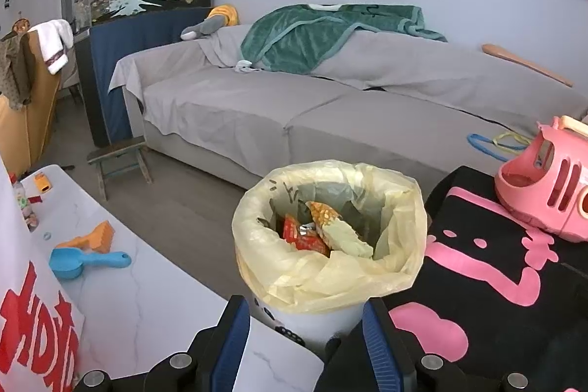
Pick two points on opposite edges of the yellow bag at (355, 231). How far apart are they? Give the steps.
Actual span ≈ 22.8 cm
Opposite edges: (236, 250), (426, 220)
Apparent span = sqrt((426 - 236)^2 + (250 - 220)^2) = 192 px
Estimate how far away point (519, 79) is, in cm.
90.6
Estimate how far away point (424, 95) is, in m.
1.169
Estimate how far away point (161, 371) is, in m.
0.070
